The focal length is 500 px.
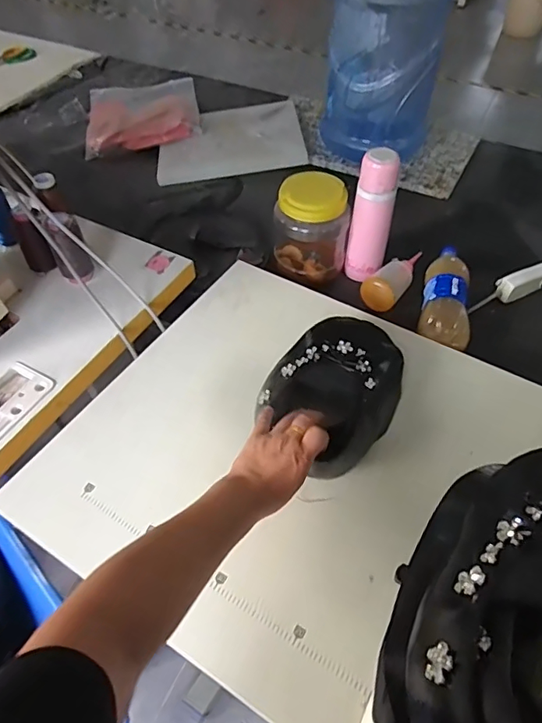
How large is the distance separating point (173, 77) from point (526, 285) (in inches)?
44.12

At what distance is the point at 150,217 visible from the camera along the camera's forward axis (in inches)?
40.90

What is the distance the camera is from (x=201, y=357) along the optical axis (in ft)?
2.499

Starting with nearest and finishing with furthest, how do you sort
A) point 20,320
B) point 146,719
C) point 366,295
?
point 20,320 → point 366,295 → point 146,719

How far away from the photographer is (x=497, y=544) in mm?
313

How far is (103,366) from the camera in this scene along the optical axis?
29.50 inches

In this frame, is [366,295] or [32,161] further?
[32,161]

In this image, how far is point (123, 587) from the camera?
14.22 inches

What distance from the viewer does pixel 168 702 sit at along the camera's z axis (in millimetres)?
1067

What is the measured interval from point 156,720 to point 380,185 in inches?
44.51

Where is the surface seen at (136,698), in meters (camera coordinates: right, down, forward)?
(-0.281, 0.707, 1.057)

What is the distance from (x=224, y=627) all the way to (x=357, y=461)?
0.780 feet

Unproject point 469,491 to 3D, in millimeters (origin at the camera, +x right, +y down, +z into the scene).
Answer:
(151, 99, 383)

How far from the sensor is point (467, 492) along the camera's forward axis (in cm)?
38.3

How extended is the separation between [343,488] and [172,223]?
641 millimetres

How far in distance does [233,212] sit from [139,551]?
0.804 m

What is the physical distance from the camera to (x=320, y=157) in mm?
1148

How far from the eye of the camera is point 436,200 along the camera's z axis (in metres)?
1.079

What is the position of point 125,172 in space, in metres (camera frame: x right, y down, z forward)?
(-0.331, -0.429, 1.140)

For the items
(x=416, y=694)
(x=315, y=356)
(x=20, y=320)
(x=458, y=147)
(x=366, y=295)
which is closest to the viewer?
(x=416, y=694)

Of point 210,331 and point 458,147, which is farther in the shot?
point 458,147

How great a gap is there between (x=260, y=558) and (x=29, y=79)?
5.230 feet

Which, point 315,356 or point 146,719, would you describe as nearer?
point 315,356
